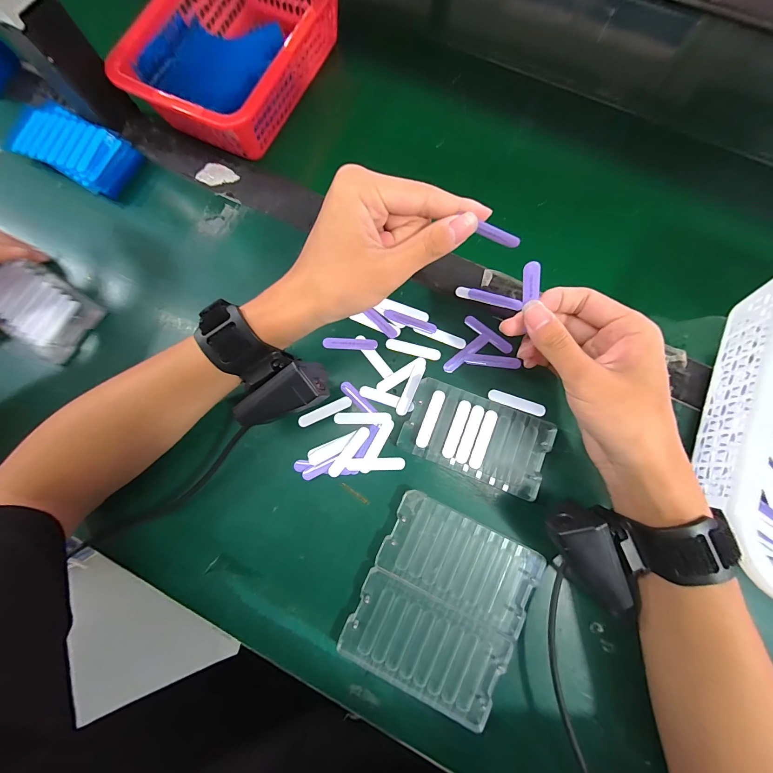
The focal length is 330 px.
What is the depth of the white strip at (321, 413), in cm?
29.9
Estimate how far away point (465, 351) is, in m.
0.301
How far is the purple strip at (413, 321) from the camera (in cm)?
31.0
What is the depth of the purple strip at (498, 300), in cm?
30.9
